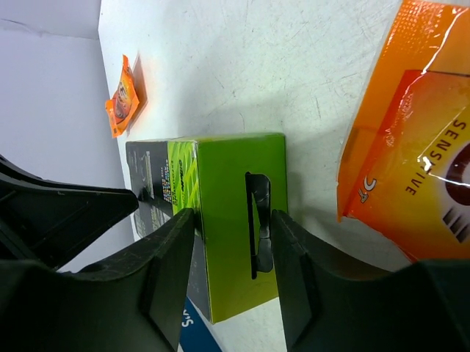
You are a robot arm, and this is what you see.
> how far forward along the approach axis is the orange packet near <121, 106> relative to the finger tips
29.8 cm from the fingertips.
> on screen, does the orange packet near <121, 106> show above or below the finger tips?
The orange packet near <121, 106> appears above the finger tips in the image.
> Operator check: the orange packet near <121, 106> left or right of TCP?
Left, as far as I can tell.
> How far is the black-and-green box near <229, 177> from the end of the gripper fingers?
approx 2.0 cm
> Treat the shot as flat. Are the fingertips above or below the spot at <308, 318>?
The fingertips appear above the spot at <308, 318> in the shot.
